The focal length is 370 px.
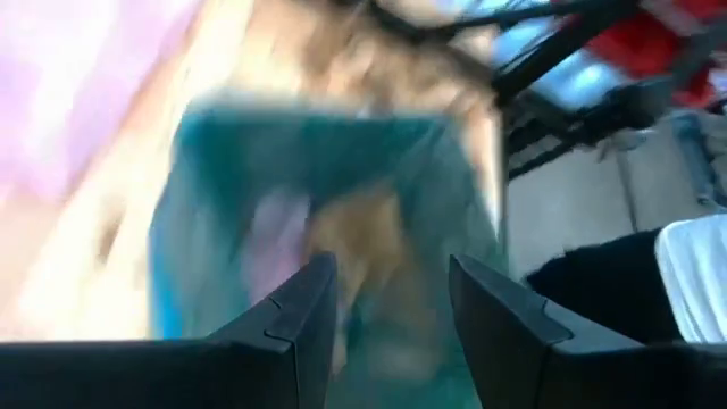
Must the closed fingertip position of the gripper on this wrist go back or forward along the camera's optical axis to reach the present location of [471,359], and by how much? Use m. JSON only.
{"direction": "back", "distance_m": 0.021}

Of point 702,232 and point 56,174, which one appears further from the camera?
point 702,232

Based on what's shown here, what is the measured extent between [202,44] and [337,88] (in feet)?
0.605

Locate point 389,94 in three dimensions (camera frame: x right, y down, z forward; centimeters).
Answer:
(3.5, -17.9, 58.0)

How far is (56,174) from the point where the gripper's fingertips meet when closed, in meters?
0.364

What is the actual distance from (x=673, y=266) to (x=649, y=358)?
68.6 centimetres

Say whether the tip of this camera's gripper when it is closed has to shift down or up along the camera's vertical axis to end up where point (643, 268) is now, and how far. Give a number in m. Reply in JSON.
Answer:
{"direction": "down", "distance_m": 0.077}

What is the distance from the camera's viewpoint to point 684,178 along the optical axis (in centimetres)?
297.8

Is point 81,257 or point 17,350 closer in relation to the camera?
point 17,350

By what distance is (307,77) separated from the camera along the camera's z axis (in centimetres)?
51.8

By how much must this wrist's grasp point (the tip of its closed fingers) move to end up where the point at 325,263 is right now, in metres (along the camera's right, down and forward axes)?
(-0.021, -0.005, -0.014)

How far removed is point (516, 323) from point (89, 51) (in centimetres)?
44.2

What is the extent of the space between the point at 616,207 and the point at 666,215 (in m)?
0.566

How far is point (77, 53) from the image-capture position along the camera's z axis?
1.126 ft

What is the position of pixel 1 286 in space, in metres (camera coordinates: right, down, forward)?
(-0.299, 0.064, 0.299)

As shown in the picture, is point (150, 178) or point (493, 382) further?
point (150, 178)

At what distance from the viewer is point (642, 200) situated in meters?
2.532

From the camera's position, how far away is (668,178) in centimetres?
284.1

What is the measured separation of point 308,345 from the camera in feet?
0.222

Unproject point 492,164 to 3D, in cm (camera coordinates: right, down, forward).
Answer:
(22.0, -7.7, 64.2)

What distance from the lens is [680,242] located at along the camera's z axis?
58.0 centimetres

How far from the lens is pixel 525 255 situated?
1.828 m

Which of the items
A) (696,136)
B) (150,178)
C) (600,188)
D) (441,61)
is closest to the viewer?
(150,178)

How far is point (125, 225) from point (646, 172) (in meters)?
3.313

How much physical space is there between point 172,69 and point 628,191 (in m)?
2.911

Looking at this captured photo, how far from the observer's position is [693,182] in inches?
118.74

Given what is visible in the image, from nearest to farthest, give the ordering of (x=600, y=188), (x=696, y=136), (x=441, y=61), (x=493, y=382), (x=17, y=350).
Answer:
(x=17, y=350), (x=493, y=382), (x=441, y=61), (x=600, y=188), (x=696, y=136)
